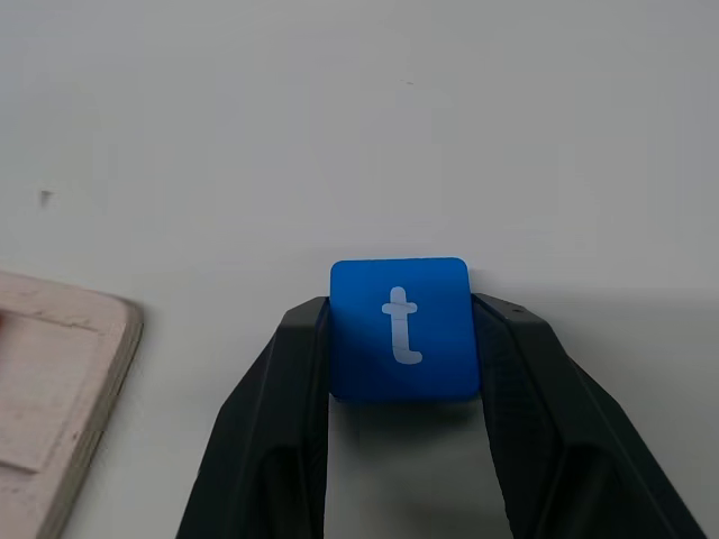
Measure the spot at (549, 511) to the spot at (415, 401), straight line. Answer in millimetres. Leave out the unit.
30
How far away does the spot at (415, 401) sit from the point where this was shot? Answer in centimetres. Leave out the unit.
8.6
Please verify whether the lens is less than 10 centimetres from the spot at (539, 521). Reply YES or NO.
YES
